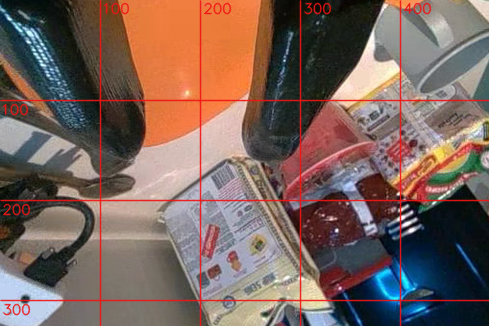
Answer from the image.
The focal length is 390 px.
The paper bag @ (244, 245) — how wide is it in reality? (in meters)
0.151 m

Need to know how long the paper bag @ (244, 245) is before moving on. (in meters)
0.212 m

